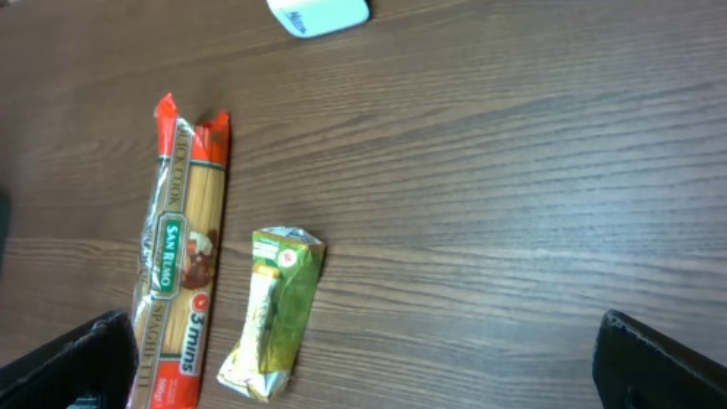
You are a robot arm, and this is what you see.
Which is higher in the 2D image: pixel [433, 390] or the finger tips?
the finger tips
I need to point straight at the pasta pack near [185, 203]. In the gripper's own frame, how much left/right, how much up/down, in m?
0.170 metres to the left; 0.150 metres down
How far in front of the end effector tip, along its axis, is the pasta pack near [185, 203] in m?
0.322 metres
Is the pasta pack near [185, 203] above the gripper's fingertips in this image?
yes
